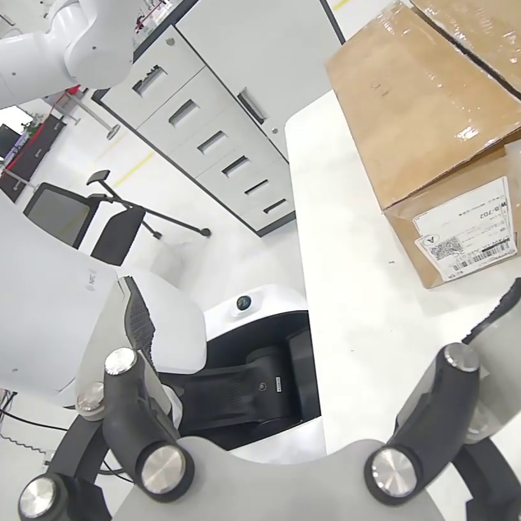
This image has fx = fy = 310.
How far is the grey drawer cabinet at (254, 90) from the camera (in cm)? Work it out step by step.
Real size ≈ 68.5 cm
Edges: (180, 170), (329, 10)
Size in pixels = √((329 - 180)² + (170 - 10)²) = 219 px
Depth = focal length × real size / size in pixels = 310 × 68.5 / 219 = 97.0 cm
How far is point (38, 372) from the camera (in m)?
0.382
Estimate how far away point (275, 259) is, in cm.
138.3
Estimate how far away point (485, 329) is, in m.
0.078
